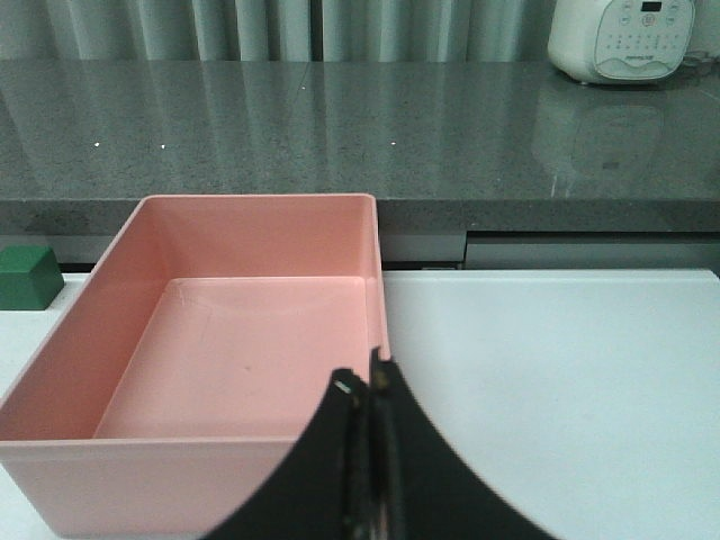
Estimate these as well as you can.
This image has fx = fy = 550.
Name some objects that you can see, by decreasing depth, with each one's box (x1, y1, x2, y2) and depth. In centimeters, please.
- white rice cooker: [548, 0, 695, 83], 88.8 cm
- green block: [0, 245, 64, 310], 55.5 cm
- pink plastic bin: [0, 195, 389, 537], 53.6 cm

